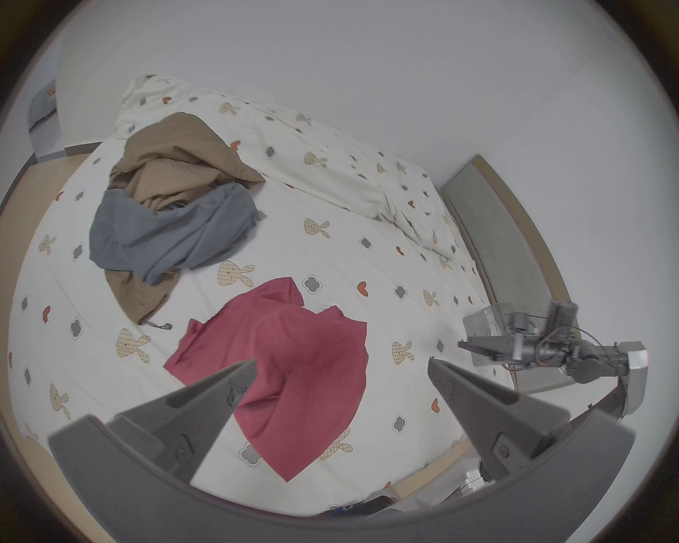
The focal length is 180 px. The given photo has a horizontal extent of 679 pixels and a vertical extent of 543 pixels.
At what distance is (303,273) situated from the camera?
0.443 metres

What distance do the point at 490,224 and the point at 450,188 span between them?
46.6cm

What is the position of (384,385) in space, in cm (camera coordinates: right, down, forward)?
(10.8, 27.4, 39.7)

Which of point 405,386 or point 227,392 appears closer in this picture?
point 227,392

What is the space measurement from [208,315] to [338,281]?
1.018 ft

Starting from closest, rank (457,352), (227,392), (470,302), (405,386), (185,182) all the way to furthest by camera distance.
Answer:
1. (227,392)
2. (185,182)
3. (405,386)
4. (457,352)
5. (470,302)

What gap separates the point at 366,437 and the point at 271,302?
360mm

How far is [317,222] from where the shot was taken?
54.3 centimetres

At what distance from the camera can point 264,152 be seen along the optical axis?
1.779 feet

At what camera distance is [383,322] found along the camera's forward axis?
0.482m

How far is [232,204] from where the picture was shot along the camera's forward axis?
32.4cm

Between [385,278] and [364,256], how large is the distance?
0.092 m

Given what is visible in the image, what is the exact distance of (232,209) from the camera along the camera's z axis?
12.85 inches

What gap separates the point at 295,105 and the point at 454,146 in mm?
1008

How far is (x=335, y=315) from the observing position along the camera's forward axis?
38.1 cm

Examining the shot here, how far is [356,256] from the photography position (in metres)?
0.547

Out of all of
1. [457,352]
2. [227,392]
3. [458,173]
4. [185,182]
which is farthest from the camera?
[458,173]

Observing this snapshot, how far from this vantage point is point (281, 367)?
0.270m

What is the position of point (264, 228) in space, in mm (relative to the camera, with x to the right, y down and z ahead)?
(-195, -114, 448)

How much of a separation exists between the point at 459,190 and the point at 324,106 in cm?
106.2

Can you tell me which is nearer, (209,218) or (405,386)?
(209,218)

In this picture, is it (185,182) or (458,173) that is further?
(458,173)

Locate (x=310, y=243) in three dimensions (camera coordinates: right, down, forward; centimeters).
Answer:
(-8.0, -7.9, 49.2)
